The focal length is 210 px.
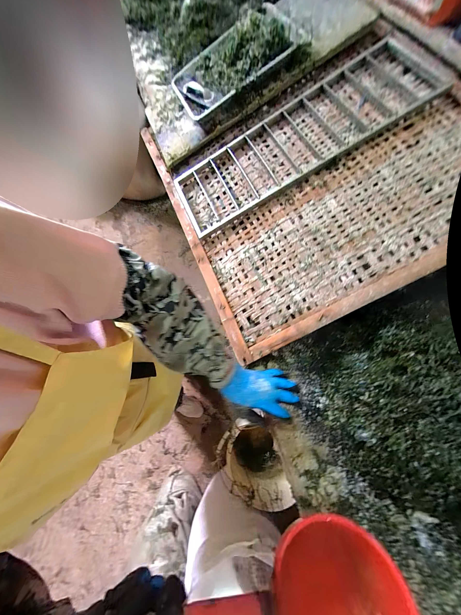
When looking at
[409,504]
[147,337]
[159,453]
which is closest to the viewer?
[147,337]

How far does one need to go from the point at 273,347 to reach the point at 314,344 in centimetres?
13.0

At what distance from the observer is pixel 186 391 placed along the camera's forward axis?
3.989 ft

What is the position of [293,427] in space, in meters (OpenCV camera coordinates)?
(0.151, 0.289, 0.496)

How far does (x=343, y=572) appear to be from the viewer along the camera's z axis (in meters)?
0.349

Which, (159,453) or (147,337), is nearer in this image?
(147,337)

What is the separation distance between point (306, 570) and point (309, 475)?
0.139 metres

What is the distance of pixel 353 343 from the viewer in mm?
507

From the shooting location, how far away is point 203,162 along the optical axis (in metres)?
0.674

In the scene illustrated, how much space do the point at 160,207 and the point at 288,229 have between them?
1437 mm

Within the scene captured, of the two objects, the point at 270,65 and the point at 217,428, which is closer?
the point at 270,65

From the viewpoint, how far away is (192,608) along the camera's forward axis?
247 mm

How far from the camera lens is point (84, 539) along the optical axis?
100.3 cm

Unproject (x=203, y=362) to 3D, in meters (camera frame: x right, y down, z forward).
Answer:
(-0.047, 0.100, 0.371)

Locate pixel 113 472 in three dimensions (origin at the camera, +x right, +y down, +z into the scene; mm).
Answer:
(-623, 880, 1099)

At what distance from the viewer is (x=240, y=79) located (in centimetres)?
62.1

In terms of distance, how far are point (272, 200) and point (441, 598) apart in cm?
92.1

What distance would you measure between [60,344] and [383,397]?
0.587 m

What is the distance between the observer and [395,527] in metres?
0.437

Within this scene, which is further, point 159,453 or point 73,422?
point 159,453

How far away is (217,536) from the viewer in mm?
647

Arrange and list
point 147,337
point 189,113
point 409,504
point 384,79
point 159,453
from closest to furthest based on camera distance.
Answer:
1. point 147,337
2. point 409,504
3. point 384,79
4. point 189,113
5. point 159,453

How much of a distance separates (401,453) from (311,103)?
35.80 inches
